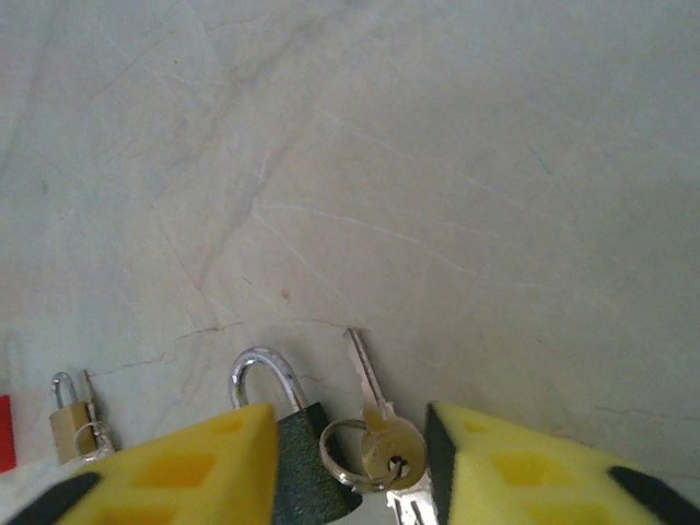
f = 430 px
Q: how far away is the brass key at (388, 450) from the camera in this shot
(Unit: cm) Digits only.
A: 10.0
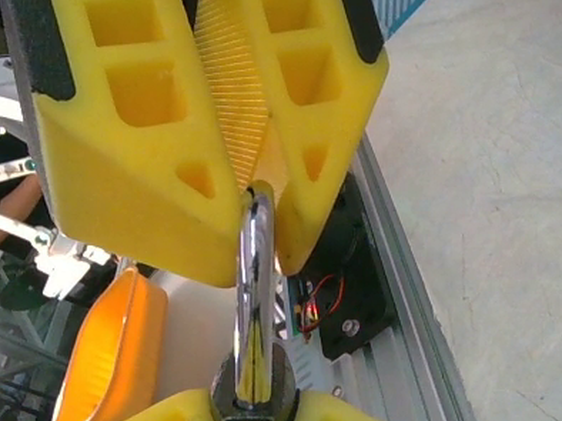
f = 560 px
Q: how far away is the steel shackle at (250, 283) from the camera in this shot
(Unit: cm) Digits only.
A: 8.0
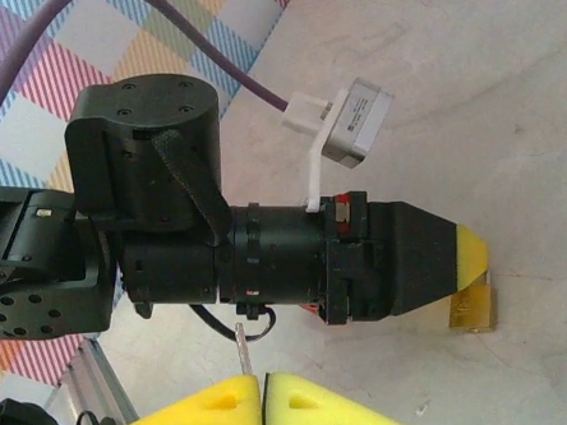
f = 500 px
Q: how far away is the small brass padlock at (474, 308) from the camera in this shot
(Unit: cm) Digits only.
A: 28.3
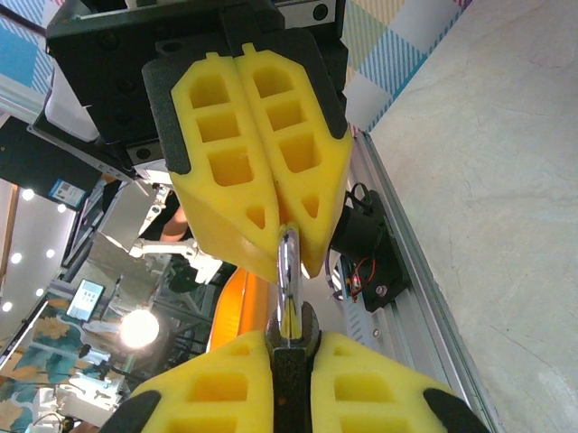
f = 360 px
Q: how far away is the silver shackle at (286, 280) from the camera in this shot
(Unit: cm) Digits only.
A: 8.0
